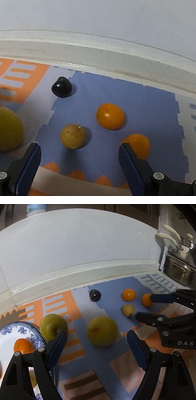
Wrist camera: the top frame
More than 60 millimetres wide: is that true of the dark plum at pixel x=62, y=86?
No.
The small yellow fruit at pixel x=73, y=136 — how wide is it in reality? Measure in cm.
2.7 centimetres.
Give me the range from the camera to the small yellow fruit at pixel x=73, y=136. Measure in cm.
15.5 centimetres.
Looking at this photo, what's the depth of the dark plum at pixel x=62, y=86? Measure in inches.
8.5 inches.
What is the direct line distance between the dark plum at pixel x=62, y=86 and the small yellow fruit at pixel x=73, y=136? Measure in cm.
8.5 centimetres.
